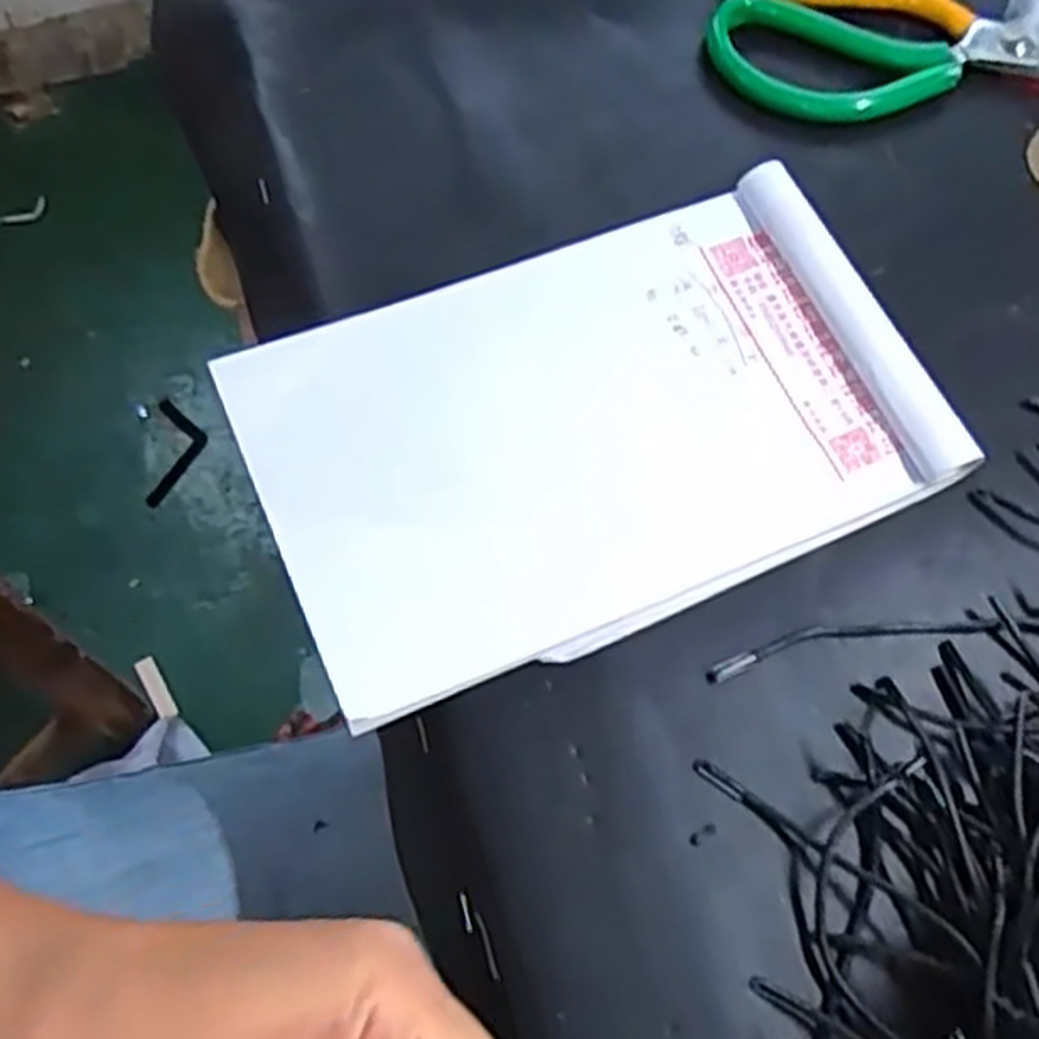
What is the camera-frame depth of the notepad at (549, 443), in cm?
34.6
